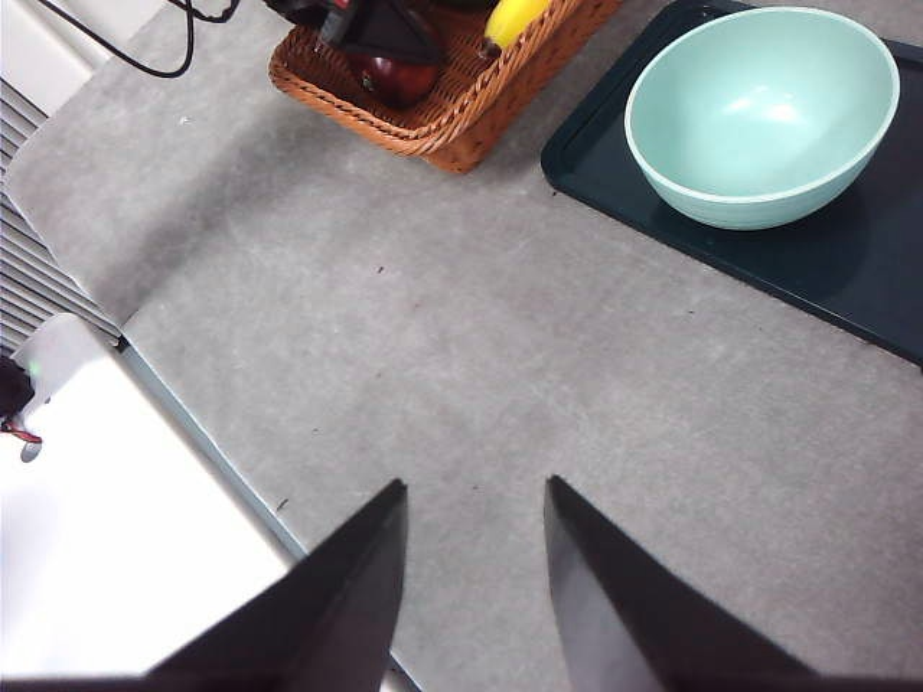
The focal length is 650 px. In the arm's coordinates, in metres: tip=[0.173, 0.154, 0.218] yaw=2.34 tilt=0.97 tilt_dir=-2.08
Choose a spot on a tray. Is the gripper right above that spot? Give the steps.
Tray: at (847, 263)
Going straight down, the gripper lands at: (646, 636)
Gap right in the picture ≈ 0.118 m
Gap up in the picture ≈ 0.160 m
Picture right, in the arm's axes = (cos(yaw), sin(yaw)) = (cos(2.34), sin(2.34)) = (-0.696, 0.718)
Picture up, in the arm's axes = (-sin(yaw), cos(yaw)) = (-0.718, -0.696)
Move = gap right × picture right + gap up × picture up = 0.118 × (-0.696, 0.718) + 0.160 × (-0.718, -0.696) = (-0.197, -0.027) m
Target = tip + move = (0.173, 0.154) + (-0.197, -0.027) = (-0.024, 0.127) m
Length of the move = √((-0.197)² + (-0.027)²) = 0.199 m
Lined up (within 0.02 m)? 0.199 ≥ 0.02, so no
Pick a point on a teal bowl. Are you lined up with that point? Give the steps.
Teal bowl: at (765, 108)
Going straight down, the gripper lands at: (646, 636)
Gap right in the picture ≈ 0.101 m
Gap up in the picture ≈ 0.261 m
Picture right, in the arm's axes = (cos(yaw), sin(yaw)) = (cos(2.34), sin(2.34)) = (-0.696, 0.718)
Picture up, in the arm's axes = (-sin(yaw), cos(yaw)) = (-0.718, -0.696)
Move = gap right × picture right + gap up × picture up = 0.101 × (-0.696, 0.718) + 0.261 × (-0.718, -0.696) = (-0.258, -0.109) m
Target = tip + move = (0.173, 0.154) + (-0.258, -0.109) = (-0.085, 0.045) m
Length of the move = √((-0.258)² + (-0.109)²) = 0.280 m
Lined up (within 0.02 m)? 0.280 ≥ 0.02, so no
